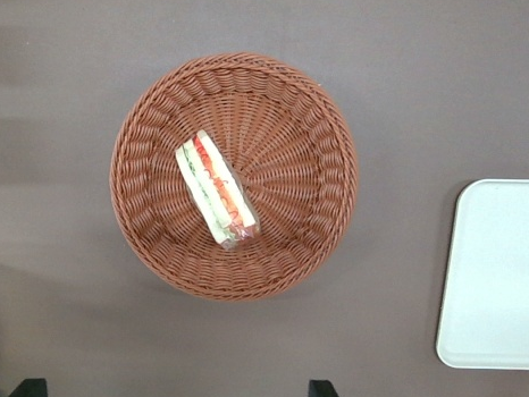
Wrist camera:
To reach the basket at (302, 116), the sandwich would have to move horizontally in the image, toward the right.
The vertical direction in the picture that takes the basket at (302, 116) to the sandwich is down.
